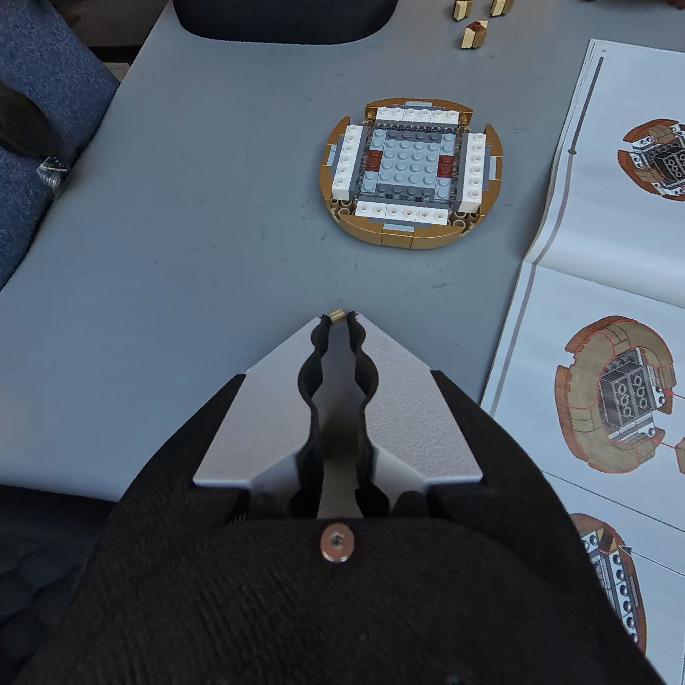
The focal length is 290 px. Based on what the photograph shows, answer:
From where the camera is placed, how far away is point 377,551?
49 mm

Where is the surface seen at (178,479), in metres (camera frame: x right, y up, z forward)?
(-0.037, -0.031, 0.064)

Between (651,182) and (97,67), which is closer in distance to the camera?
(651,182)

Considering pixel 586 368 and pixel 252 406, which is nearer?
pixel 252 406

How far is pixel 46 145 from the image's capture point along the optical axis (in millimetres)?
175

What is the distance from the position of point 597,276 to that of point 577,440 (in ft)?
0.274

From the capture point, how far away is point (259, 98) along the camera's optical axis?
0.695 ft

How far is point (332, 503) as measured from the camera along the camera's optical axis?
13.0cm

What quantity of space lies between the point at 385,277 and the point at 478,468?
0.116 m

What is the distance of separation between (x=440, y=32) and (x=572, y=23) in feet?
0.308

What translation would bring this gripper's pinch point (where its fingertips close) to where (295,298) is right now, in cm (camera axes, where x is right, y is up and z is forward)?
(-2.5, 1.2, 0.9)

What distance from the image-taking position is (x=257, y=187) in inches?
7.38

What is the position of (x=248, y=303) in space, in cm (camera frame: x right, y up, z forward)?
(-5.4, 2.2, 16.4)

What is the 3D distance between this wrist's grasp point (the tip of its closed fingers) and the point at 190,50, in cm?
26.8

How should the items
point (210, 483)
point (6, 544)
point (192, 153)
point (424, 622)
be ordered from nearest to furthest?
point (424, 622) → point (210, 483) → point (6, 544) → point (192, 153)

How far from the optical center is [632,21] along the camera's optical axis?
205mm

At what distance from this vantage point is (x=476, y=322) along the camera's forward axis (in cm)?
15.0

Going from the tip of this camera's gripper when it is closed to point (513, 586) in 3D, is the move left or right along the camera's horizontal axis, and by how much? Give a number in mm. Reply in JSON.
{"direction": "right", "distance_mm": 28}

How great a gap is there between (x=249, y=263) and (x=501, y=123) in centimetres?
18.6

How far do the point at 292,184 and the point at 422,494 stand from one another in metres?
0.190

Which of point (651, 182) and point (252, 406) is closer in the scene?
point (252, 406)

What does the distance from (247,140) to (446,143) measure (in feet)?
0.439

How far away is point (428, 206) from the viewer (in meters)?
0.153

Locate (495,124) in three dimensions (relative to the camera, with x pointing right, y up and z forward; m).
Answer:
(0.100, 0.142, 0.188)

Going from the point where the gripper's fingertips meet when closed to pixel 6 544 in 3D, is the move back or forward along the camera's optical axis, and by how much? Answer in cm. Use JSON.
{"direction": "back", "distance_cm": 3.6}

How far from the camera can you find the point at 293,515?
13.0cm

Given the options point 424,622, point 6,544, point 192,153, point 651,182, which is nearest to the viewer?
point 424,622
